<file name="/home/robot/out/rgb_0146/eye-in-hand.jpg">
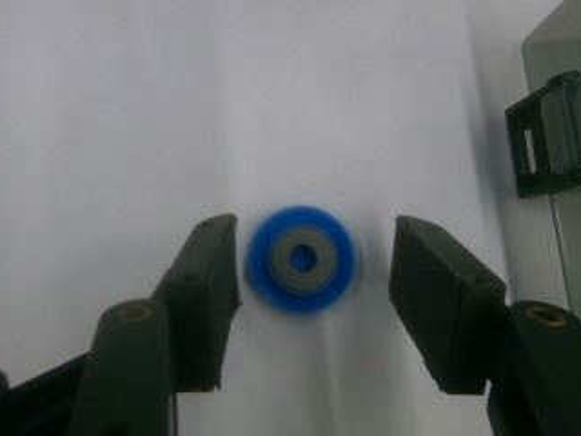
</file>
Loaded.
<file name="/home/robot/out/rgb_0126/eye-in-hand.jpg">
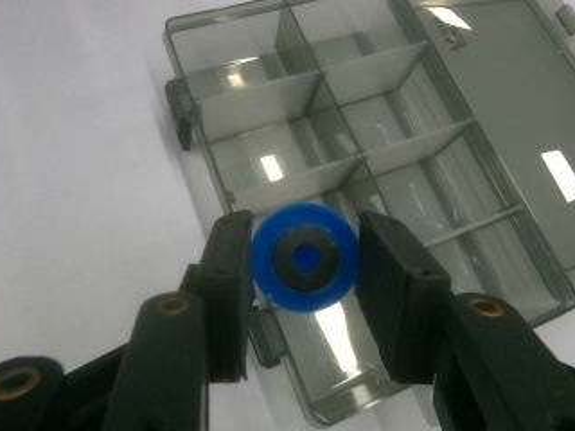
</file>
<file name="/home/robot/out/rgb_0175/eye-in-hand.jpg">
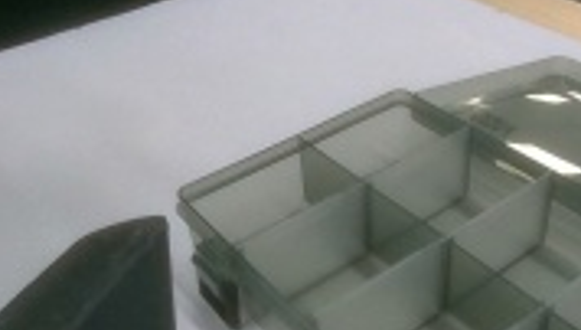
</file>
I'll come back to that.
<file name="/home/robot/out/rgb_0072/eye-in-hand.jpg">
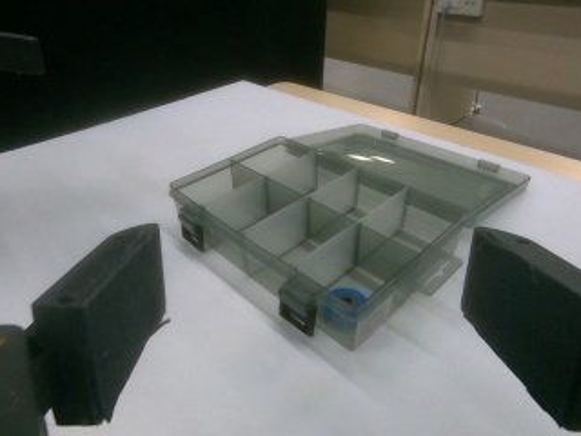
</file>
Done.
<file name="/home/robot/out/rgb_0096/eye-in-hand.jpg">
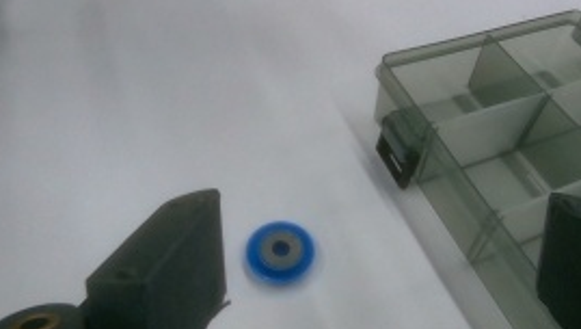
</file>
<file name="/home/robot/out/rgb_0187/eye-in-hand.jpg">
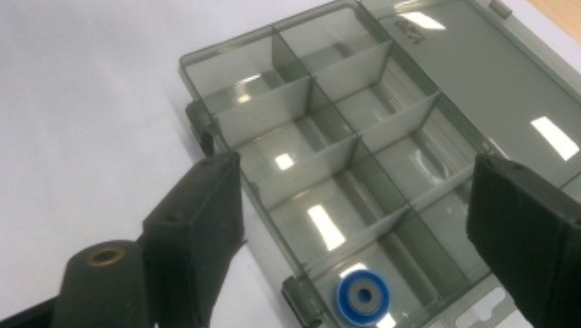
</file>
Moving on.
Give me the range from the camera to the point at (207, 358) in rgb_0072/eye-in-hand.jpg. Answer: 23.4 cm
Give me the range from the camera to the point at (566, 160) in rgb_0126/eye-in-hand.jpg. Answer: 24.9 cm
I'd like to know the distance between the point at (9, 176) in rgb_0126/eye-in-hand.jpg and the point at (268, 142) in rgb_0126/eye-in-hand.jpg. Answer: 13.6 cm
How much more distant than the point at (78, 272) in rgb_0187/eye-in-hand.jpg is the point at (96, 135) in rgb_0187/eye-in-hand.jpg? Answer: 19.0 cm
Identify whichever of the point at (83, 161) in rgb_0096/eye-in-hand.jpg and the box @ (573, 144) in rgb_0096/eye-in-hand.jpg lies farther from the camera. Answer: the point at (83, 161) in rgb_0096/eye-in-hand.jpg
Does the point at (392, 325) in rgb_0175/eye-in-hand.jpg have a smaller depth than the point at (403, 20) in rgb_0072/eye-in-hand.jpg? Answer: yes
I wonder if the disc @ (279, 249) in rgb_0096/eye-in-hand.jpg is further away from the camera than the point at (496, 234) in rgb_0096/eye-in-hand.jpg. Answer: yes
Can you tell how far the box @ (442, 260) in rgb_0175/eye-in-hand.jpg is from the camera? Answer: 26.8 cm
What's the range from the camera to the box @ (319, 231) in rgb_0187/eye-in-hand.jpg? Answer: 22.8 cm
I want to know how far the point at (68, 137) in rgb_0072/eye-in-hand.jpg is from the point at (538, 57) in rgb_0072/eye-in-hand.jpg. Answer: 152.2 cm
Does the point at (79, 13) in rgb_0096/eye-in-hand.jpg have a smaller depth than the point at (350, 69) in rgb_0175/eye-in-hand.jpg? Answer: yes
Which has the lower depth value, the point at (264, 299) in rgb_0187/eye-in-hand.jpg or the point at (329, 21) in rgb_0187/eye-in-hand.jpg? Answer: the point at (264, 299) in rgb_0187/eye-in-hand.jpg
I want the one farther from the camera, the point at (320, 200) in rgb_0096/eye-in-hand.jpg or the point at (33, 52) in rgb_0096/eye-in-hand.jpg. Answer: the point at (33, 52) in rgb_0096/eye-in-hand.jpg
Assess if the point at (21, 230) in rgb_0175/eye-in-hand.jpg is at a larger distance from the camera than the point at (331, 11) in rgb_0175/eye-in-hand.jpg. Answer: no
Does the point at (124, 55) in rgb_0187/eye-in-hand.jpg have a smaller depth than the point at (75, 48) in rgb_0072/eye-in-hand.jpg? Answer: yes
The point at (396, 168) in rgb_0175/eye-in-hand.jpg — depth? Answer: 30.7 cm
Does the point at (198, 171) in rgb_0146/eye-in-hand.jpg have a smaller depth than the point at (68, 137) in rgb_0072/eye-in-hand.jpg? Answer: yes
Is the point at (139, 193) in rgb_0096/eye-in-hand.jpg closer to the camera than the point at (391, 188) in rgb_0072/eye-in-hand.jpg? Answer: yes
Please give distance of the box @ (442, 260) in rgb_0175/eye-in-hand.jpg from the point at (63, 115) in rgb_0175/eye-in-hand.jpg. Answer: 27.6 cm
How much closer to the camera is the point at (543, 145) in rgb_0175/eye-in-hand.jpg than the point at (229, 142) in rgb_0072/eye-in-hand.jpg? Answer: 11.5 cm
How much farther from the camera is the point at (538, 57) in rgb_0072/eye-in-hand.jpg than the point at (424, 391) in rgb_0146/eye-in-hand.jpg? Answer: 127.9 cm
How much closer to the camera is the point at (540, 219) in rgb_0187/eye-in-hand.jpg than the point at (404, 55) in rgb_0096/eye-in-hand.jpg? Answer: 15.7 cm
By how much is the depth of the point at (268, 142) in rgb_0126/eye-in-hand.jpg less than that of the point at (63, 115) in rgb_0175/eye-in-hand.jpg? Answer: 23.2 cm
